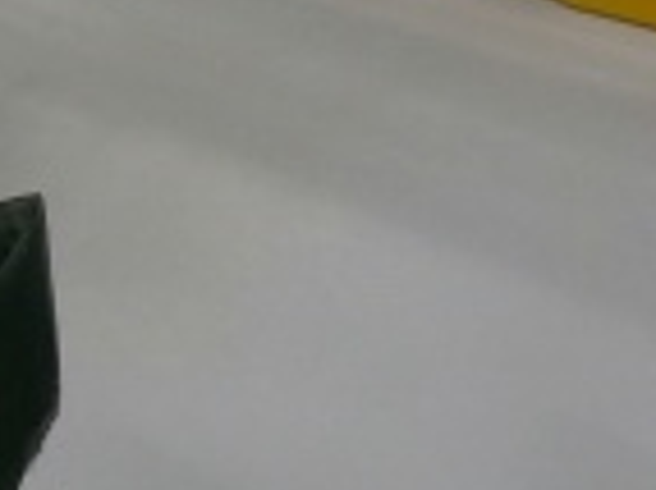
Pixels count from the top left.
Input: point <309, 11> or point <236, 190> nearer to camera
Output: point <236, 190>
Input: camera to point <594, 80> distance pls
Output: 0.293 m
Input: Please tell me the depth of point <346, 103> as seen from the camera.
Output: 0.297 m
Input: Tell me how far into the scene point <94, 396> sits, measured from the camera.
Output: 0.222 m
Input: How far away from the viewer does point <263, 258> sit?
Output: 0.249 m
Input: Tell me how far into the scene point <217, 217> sits, measured from the camera.
Output: 0.263 m
